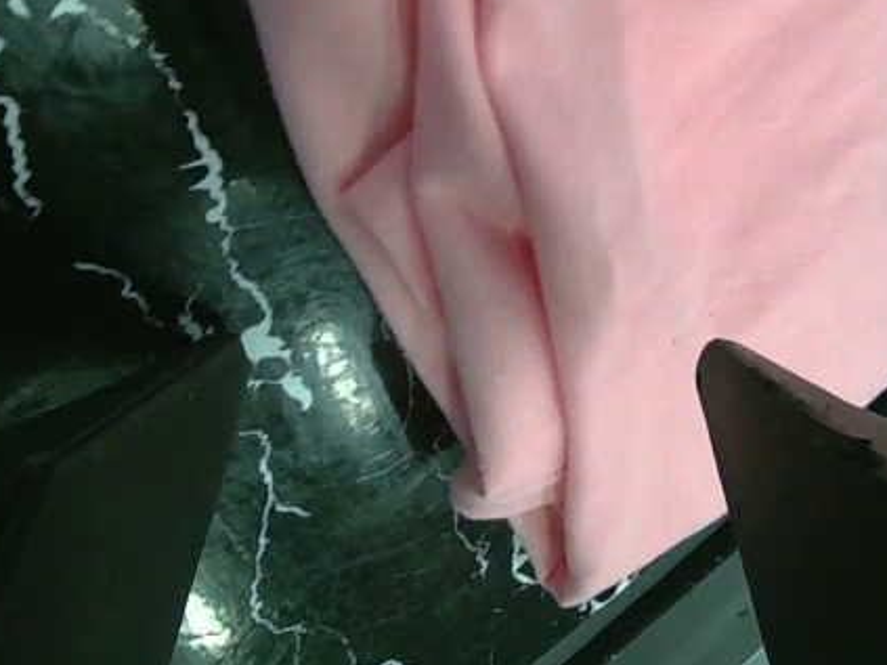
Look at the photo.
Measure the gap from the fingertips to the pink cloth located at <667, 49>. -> 3 in
